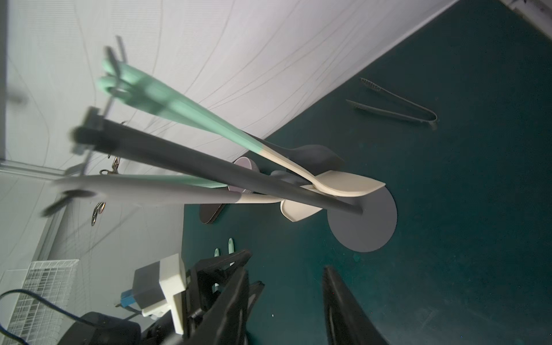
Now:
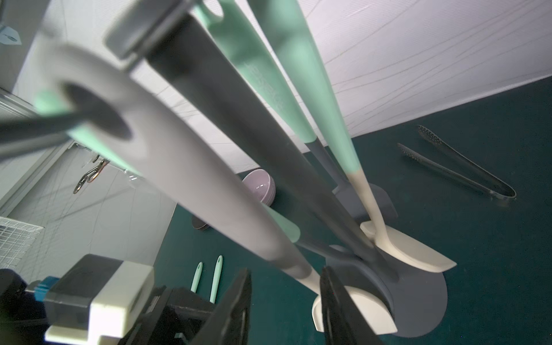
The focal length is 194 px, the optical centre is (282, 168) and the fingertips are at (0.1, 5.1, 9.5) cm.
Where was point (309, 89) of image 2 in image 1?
[199, 123]
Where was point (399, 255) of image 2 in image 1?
[332, 193]
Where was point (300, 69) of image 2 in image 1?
[185, 115]
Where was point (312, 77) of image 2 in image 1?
[196, 117]
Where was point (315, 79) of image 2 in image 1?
[199, 117]
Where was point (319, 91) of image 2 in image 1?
[205, 120]
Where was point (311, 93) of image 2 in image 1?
[201, 123]
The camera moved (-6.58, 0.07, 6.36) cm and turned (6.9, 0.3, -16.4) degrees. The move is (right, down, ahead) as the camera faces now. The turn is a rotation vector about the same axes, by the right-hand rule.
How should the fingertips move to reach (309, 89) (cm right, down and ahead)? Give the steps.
Match in image 1: (199, 123)
Lens distortion: small
Corrected for the turn = (199, 123) rotated by (-6.9, -0.3, 16.4) degrees = (212, 126)
Disparity in x = 212 - 309 = -97 px
Pixels from centre = 212 - 282 = -70 px
Depth = (focal length * move right - pixels from centre * move ahead) / disparity = (194 * (-6.58) - (-70) * 6.36) / (-97) = (-1276.52 - (-445.2)) / (-97) = -831.32 / (-97) = 8.6 cm
Right of the camera ≈ 1.2 cm
Down from the camera ≈ -3.3 cm
From the fingertips = (right, down, depth) - fingertips = (1.2, -3.3, 8.6) - (0.1, 5.1, 9.5) = (1.1, -8.4, -0.9) cm
Between the fingers? no
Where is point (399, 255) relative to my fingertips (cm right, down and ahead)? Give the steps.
Match in image 1: (332, 193)
Lens distortion: small
Corrected for the turn = (332, 193) rotated by (-6.9, -0.3, 16.4) degrees = (320, 230)
Disparity in x = 320 - 399 = -79 px
Pixels from centre = 320 - 282 = 38 px
Depth = (focal length * move right - pixels from centre * move ahead) / disparity = (194 * (-6.58) - 38 * 6.36) / (-79) = (-1276.52 - 241.68) / (-79) = -1518.2 / (-79) = 19.2 cm
Right of the camera ≈ 11.6 cm
Down from the camera ≈ 8.1 cm
From the fingertips = (right, down, depth) - fingertips = (11.6, 8.1, 19.2) - (0.1, 5.1, 9.5) = (11.5, 3.0, 9.7) cm
Between the fingers? no
